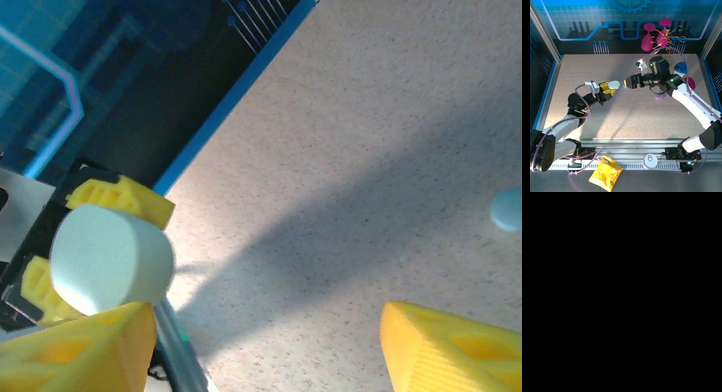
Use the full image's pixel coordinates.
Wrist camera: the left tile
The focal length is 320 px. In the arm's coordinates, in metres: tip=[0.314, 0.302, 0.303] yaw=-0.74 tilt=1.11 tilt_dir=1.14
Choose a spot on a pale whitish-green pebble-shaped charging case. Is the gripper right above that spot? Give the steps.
Pale whitish-green pebble-shaped charging case: at (102, 257)
Where the gripper would land: (424, 372)
Error right in the picture ≈ -0.065 m
Error up in the picture ≈ 0.026 m
Picture right, in the arm's axes = (cos(yaw), sin(yaw)) = (cos(-0.74), sin(-0.74)) = (0.738, -0.674)
Picture up, in the arm's axes = (-sin(yaw), cos(yaw)) = (0.674, 0.738)
Move = error right × picture right + error up × picture up = -0.065 × (0.738, -0.674) + 0.026 × (0.674, 0.738) = (-0.030, 0.063) m
Target = tip + move = (0.314, 0.302) + (-0.030, 0.063) = (0.284, 0.365) m
Length of the move = √((-0.030)² + 0.063²) = 0.070 m
Lined up (within 0.02 m)? 0.070 ≥ 0.02, so no
